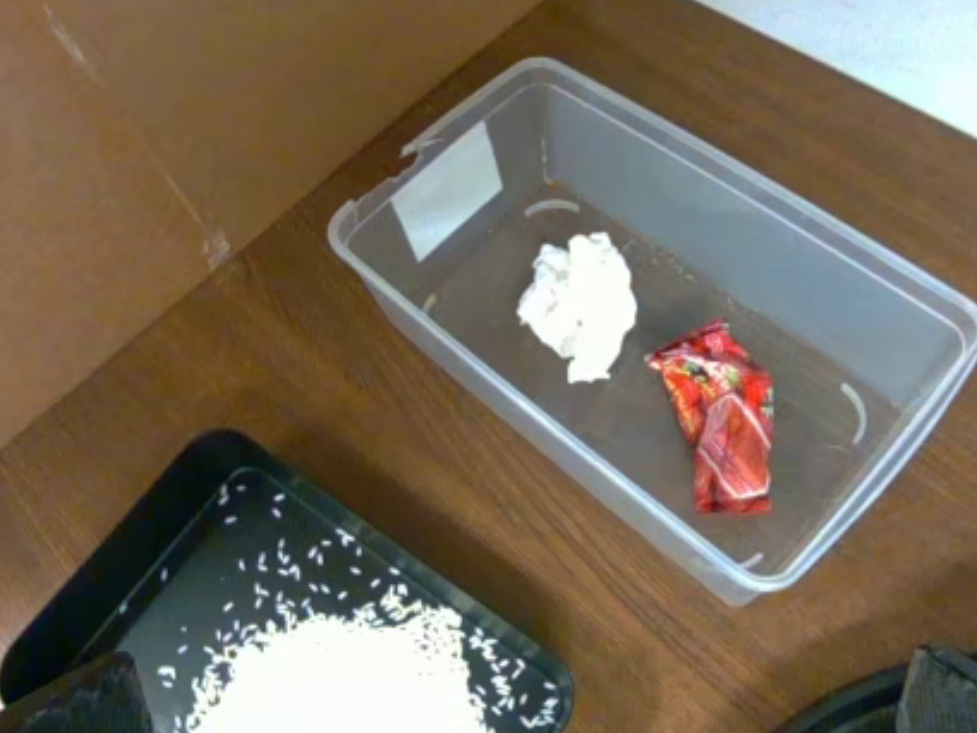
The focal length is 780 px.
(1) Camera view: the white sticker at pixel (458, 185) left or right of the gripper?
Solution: left
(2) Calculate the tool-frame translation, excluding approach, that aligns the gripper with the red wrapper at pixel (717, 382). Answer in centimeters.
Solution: right: 10.5 centimeters, down: 10.8 centimeters
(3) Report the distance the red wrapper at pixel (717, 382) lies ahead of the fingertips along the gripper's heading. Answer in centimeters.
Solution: 34.3 centimeters
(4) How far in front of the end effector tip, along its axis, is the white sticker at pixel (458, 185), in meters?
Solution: 0.446 meters
